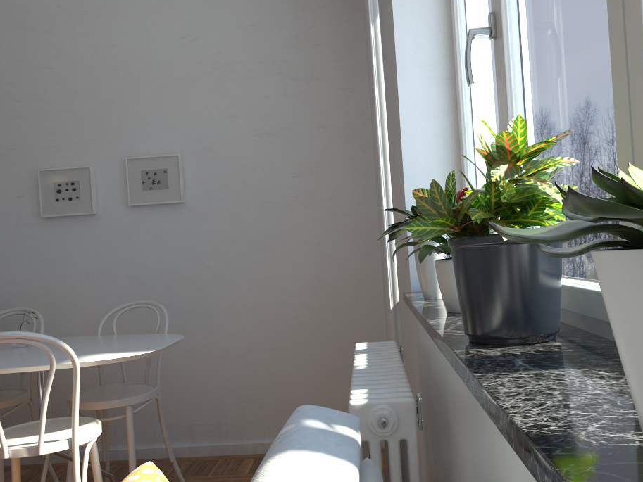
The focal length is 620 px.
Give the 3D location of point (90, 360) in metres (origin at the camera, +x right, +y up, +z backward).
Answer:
(-0.83, -0.43, -2.26)

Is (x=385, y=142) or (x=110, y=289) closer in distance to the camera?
(x=385, y=142)

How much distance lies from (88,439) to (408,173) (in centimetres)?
152

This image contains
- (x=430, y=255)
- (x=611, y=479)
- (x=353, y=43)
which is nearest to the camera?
(x=611, y=479)

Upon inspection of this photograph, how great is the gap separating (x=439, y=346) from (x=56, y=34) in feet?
10.8

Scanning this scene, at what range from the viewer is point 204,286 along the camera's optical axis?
355 centimetres

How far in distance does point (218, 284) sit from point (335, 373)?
2.73 ft

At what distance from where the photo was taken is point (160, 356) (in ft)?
9.99

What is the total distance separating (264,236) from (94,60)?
4.62 ft

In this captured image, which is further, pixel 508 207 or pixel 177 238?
pixel 177 238

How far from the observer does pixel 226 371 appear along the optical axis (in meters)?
3.54

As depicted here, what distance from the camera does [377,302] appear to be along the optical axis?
348 cm

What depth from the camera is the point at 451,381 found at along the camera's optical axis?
4.31ft

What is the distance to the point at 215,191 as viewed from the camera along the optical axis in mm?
3554

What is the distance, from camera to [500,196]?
3.33 ft

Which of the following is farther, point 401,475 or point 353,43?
point 353,43

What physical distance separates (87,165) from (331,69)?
150 centimetres

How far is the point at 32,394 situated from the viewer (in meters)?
3.13

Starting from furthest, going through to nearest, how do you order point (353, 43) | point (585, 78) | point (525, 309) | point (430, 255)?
point (353, 43)
point (430, 255)
point (585, 78)
point (525, 309)

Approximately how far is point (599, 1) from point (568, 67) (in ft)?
0.60

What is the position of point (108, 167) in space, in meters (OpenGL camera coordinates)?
(-1.22, 0.42, -3.60)

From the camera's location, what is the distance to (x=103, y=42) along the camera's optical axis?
11.9 ft

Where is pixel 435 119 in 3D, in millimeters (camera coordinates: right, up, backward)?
(435, 464, -2381)
